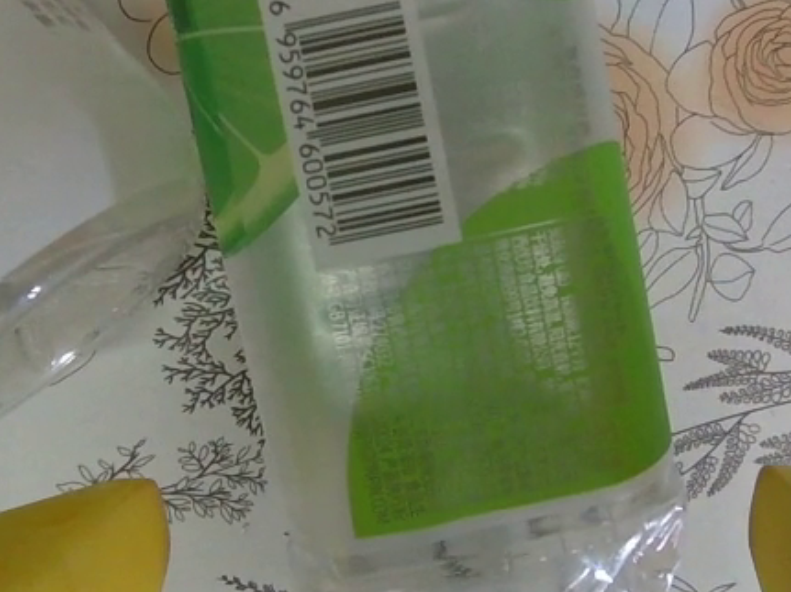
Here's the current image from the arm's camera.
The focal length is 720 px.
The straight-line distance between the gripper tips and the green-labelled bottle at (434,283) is 3.3 centimeters.
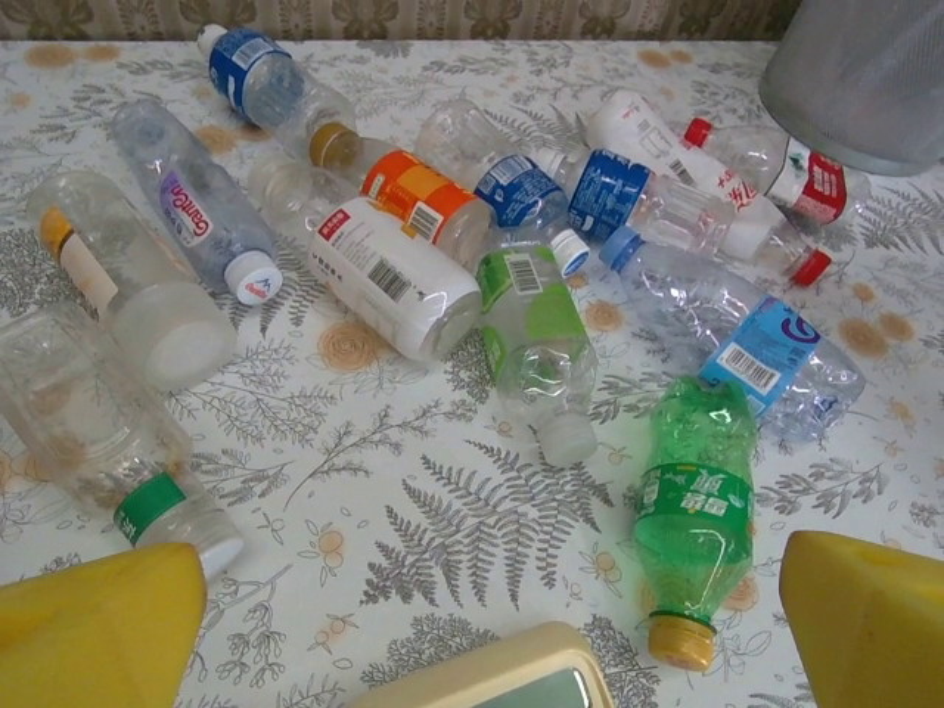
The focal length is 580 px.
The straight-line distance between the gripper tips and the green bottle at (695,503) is 23.2 centimeters.
